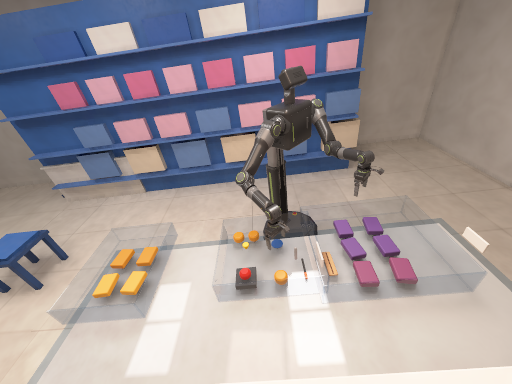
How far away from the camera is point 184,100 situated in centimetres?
275.7

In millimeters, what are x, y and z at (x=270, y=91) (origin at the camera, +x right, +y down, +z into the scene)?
(183, -1268, 2711)

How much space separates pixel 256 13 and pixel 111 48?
165.4cm

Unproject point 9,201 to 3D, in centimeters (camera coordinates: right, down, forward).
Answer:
(-444.1, 17.1, 387.3)

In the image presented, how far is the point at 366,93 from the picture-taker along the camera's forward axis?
3.50m

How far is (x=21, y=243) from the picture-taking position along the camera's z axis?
2080 millimetres

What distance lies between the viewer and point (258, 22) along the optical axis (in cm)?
232.8

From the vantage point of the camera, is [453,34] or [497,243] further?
[453,34]

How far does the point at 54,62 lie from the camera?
2.37m

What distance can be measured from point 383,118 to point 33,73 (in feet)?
16.42

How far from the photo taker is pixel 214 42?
2.42 meters

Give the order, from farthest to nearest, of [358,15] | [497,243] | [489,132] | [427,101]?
[427,101] → [489,132] → [358,15] → [497,243]

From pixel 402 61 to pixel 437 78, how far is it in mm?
669

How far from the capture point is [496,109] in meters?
2.58

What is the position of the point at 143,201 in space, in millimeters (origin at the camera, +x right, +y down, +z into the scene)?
(-1723, 145, 3292)

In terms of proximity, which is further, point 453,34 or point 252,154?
point 453,34

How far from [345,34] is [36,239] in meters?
3.91

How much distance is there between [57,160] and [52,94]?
1017 mm

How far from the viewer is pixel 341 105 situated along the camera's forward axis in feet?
9.04

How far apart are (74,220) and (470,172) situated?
551.1 centimetres

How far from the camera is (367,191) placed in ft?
9.17

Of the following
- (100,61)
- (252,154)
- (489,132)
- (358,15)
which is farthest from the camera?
(489,132)

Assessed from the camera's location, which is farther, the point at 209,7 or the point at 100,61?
the point at 100,61
